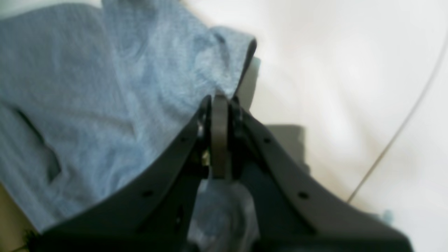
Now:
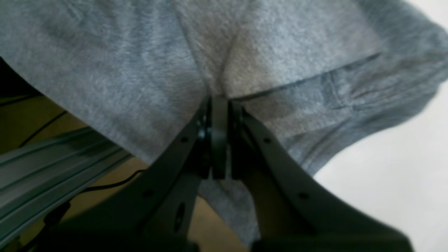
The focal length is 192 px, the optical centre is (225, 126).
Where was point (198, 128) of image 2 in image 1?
on the gripper
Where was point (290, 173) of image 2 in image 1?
on the gripper
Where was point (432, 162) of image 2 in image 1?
out of view
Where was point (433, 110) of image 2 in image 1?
out of view
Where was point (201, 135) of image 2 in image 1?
on the gripper
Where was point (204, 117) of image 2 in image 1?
on the gripper
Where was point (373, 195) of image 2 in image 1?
out of view
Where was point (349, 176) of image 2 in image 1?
out of view
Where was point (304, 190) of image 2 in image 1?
on the gripper
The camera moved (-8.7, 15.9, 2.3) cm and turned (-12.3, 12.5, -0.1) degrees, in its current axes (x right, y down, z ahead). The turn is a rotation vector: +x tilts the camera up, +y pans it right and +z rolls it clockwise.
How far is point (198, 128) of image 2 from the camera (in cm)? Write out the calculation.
In image 1: it moves with the camera, so can't triangulate
Estimated depth ≈ 9.2 cm
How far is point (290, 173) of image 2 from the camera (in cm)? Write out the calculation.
In image 1: it moves with the camera, so can't triangulate
Estimated depth ≈ 6.5 cm
